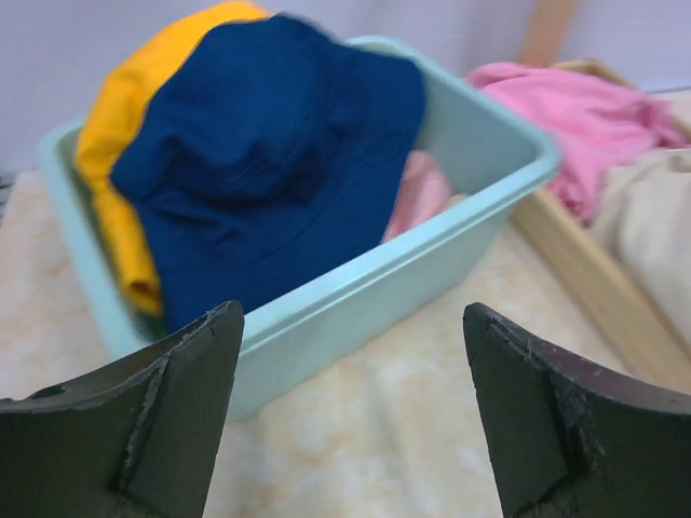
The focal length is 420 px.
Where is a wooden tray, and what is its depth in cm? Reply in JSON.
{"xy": [641, 335], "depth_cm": 31.4}
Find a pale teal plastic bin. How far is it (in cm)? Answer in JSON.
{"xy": [495, 157], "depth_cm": 31.5}
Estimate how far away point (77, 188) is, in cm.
26.3
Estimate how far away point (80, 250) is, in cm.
21.1
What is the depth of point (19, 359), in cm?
32.7
